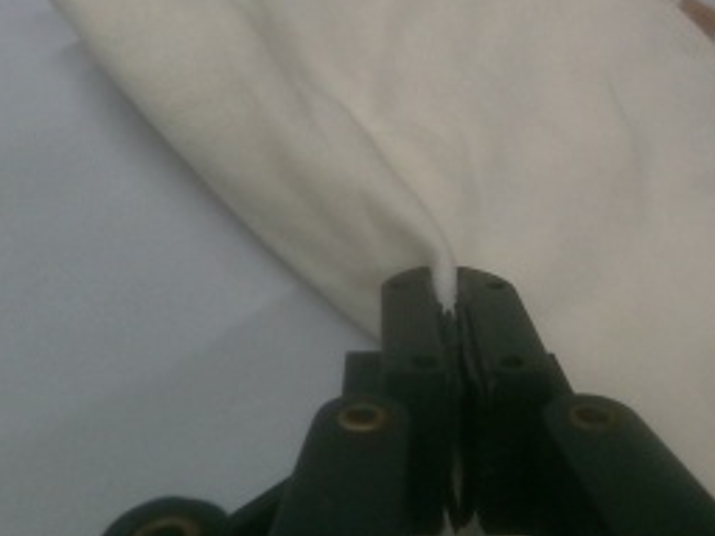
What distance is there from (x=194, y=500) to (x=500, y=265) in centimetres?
6.1

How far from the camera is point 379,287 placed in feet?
0.314

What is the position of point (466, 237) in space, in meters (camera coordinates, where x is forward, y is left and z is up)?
(0.103, -0.019, 0.005)

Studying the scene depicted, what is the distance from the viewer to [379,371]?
0.083 meters

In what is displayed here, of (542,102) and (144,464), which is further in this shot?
(542,102)

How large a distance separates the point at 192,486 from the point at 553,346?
0.201 feet

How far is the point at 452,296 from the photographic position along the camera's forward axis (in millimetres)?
95

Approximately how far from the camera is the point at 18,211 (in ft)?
0.378

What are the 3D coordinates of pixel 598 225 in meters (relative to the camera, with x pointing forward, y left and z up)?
(0.112, -0.045, 0.008)

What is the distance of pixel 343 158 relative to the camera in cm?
9.9

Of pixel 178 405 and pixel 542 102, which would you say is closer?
pixel 178 405

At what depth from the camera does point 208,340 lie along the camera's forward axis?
0.109 meters

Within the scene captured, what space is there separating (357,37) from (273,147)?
4.8 cm

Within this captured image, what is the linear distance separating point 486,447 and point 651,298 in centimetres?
4.7

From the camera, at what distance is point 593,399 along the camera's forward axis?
0.072 metres

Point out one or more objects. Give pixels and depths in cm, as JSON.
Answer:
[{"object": "cream fabric", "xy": [629, 158], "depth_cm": 12.5}]

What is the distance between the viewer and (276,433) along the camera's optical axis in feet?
0.336
